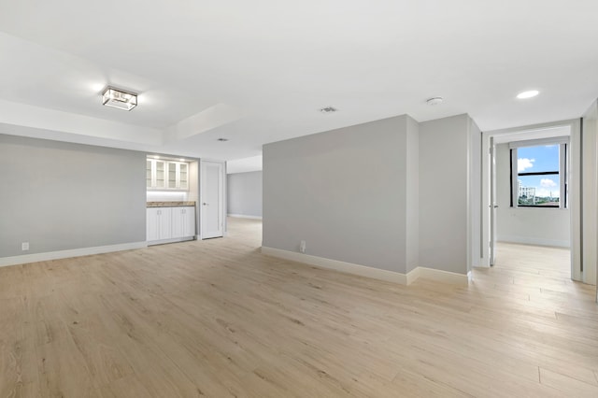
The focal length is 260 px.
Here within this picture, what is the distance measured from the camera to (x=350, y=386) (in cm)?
164

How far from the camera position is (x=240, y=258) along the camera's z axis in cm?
513

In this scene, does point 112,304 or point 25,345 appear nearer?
point 25,345

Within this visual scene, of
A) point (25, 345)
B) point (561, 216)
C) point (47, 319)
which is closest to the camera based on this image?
point (25, 345)

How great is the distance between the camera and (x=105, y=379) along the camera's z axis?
1.70 metres

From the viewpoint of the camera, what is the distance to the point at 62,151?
5176 mm

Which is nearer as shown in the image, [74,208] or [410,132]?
[410,132]

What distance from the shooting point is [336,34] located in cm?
187

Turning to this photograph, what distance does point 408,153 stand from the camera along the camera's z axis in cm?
365

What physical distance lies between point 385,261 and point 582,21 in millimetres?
2960

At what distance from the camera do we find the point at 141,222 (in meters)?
6.28

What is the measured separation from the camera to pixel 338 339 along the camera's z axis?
2.19 m

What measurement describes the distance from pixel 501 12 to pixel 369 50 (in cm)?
83

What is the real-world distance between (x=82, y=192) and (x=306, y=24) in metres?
5.93

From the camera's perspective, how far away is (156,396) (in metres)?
1.55

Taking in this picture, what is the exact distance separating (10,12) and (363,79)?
8.54 ft

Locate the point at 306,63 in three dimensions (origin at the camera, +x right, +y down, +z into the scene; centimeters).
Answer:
(7, -119, 227)

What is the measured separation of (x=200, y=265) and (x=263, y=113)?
9.32 feet

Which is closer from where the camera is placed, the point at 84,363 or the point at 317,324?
the point at 84,363

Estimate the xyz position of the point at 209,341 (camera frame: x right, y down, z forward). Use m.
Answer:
(-0.74, 1.18, 2.16)

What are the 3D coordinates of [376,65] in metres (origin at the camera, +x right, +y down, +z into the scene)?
(0.68, -1.18, 2.31)

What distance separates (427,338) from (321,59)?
2.53 m

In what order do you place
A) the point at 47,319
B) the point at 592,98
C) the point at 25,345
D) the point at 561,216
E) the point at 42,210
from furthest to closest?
1. the point at 561,216
2. the point at 42,210
3. the point at 592,98
4. the point at 47,319
5. the point at 25,345
